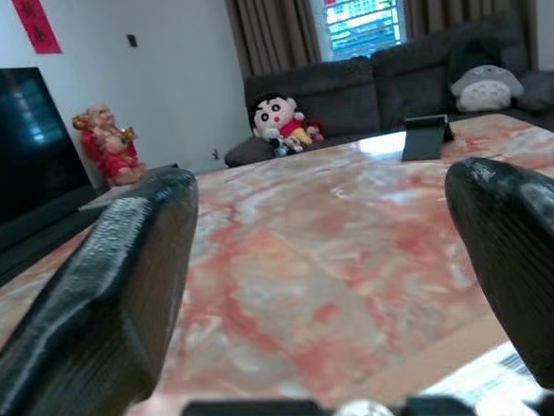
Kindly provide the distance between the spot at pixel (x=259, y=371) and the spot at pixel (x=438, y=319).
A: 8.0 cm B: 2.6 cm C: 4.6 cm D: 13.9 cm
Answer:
D
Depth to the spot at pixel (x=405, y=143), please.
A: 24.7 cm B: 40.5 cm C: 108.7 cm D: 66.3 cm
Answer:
D
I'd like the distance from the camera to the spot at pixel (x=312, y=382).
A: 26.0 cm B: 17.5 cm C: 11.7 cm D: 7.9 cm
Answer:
A
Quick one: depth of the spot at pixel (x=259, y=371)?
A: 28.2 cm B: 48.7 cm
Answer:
A
